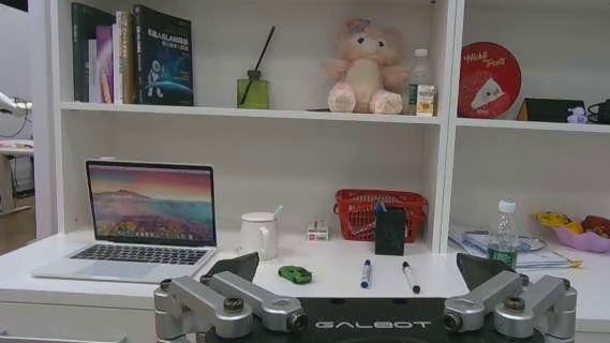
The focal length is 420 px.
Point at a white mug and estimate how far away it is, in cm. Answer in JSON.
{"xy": [258, 225], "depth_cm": 94.8}
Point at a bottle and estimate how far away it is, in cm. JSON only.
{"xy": [420, 76], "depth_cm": 111.2}
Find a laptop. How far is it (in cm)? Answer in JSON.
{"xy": [151, 209], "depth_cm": 97.9}
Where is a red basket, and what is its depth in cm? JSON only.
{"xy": [356, 205], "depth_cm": 110.8}
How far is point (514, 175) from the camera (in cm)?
128.1
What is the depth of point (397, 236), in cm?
101.9
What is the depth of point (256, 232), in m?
0.948
